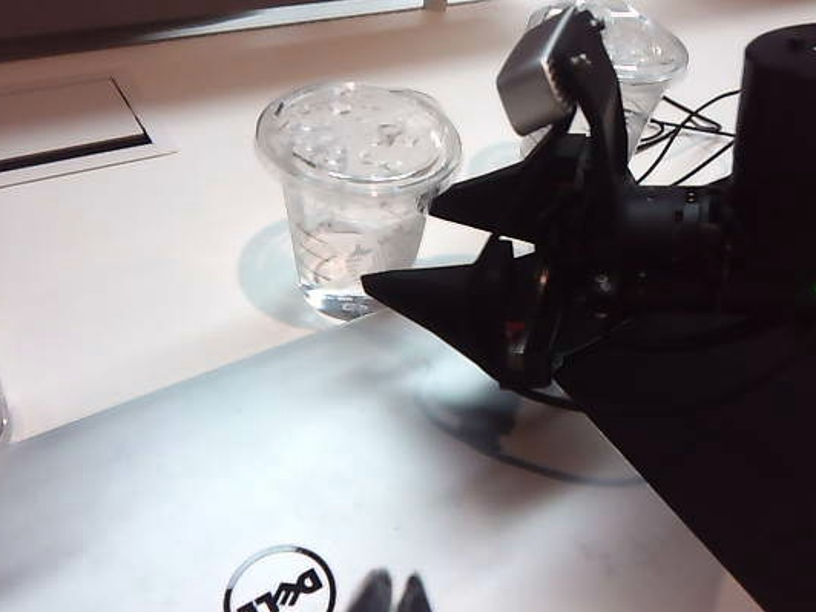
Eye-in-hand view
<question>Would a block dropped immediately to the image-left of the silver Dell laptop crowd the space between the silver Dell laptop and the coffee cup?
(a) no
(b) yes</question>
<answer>(a) no</answer>
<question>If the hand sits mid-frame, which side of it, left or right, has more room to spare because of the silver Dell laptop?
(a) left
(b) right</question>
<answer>(b) right</answer>
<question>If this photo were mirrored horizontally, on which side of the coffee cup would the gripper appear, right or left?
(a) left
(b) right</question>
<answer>(a) left</answer>
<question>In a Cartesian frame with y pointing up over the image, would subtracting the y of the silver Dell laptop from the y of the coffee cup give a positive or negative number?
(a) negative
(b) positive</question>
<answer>(b) positive</answer>
